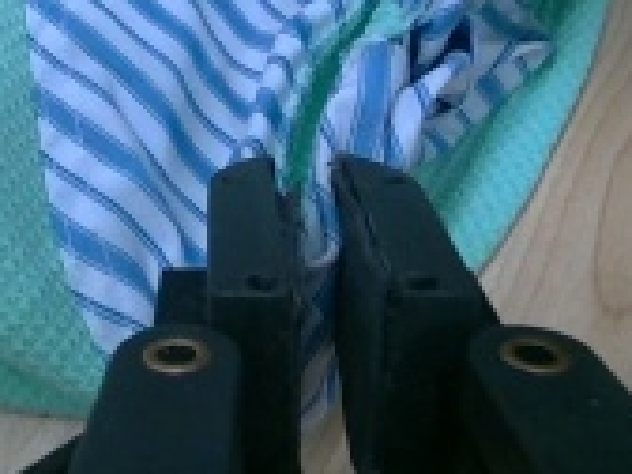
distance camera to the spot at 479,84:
16.5 cm.
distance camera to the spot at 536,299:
15.5 cm.
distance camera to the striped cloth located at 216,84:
14.5 cm.
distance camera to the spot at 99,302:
12.3 cm.
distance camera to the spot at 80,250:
12.3 cm.
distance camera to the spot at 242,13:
15.8 cm.
